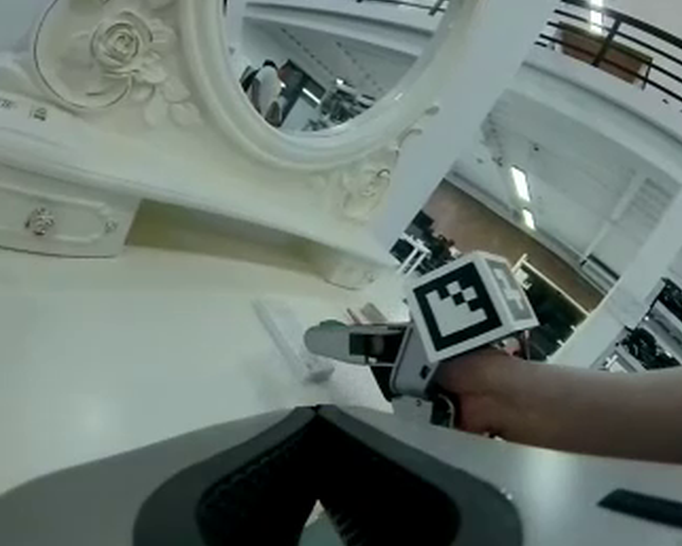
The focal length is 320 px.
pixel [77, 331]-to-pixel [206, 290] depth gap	0.15 m
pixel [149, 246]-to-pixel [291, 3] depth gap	4.00 m
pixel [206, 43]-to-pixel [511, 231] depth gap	4.67 m
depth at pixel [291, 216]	0.48 m
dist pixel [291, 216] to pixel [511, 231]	5.36 m
